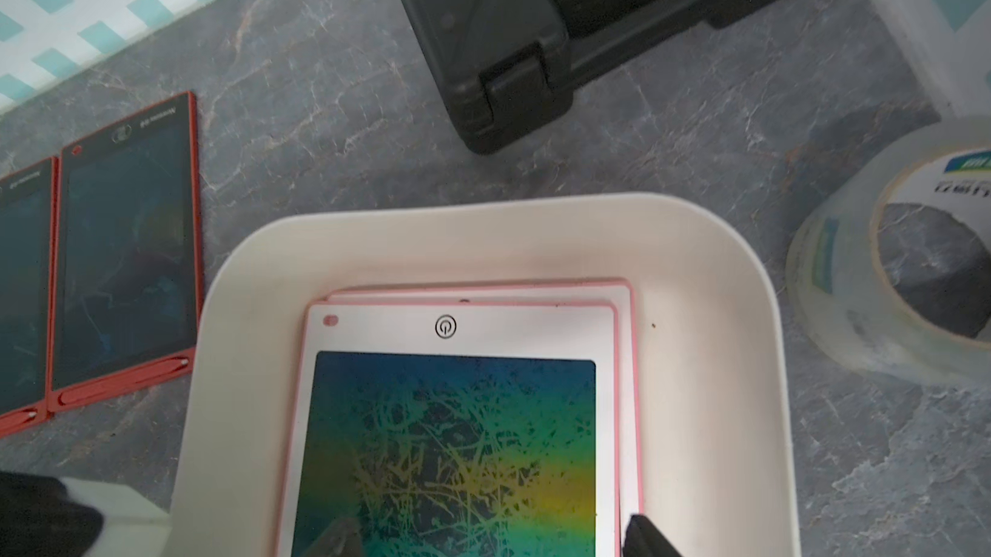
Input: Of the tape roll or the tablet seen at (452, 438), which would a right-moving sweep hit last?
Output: the tape roll
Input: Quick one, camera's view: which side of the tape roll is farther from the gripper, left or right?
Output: right
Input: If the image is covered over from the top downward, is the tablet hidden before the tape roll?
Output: no
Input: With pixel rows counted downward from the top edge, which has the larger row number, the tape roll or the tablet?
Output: the tablet
